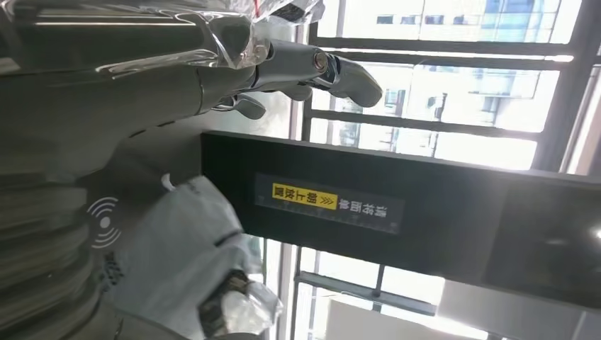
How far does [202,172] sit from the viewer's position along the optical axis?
430 millimetres

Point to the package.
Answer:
(184,262)
